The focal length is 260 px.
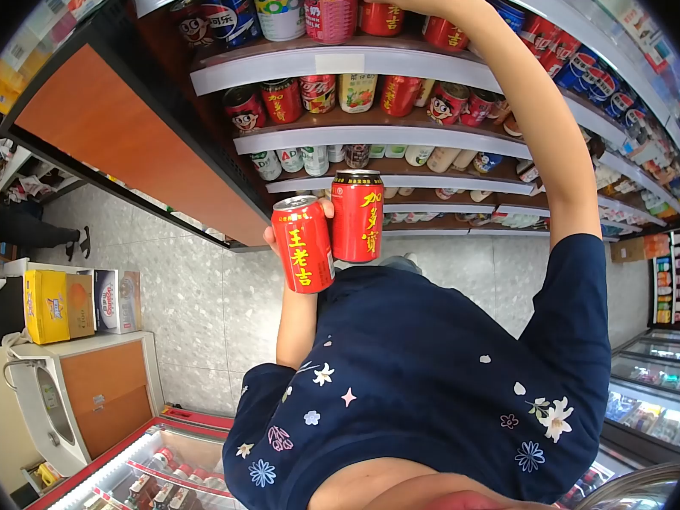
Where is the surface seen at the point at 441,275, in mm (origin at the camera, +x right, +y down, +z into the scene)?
(617, 121, 1501)

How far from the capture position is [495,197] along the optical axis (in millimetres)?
978

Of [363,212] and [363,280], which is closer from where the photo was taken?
[363,212]

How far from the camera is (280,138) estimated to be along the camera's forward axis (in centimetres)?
53.1

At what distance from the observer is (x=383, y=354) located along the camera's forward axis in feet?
0.78

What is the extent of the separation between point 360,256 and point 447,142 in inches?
18.85

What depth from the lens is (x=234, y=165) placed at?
490 millimetres

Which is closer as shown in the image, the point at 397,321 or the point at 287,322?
the point at 397,321

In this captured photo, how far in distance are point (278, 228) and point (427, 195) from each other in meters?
0.87

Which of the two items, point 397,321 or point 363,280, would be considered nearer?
point 397,321

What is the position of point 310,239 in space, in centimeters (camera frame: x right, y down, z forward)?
(-3.3, -1.8, 29.7)

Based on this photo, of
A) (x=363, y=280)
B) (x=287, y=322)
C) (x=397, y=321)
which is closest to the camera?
(x=397, y=321)

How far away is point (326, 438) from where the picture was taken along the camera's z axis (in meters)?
0.18

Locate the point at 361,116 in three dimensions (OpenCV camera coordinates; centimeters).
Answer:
(4.4, -28.9, 49.0)

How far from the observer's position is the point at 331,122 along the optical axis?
1.648ft

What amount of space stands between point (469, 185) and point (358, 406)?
103.9 cm

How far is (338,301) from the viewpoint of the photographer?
424mm

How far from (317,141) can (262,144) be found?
0.12 m

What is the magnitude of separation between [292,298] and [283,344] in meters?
0.08

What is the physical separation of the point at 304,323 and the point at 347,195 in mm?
211

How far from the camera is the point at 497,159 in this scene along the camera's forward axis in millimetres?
647

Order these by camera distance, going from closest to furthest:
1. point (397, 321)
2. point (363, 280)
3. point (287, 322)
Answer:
point (397, 321) < point (287, 322) < point (363, 280)

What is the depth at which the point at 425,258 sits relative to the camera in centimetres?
149.1
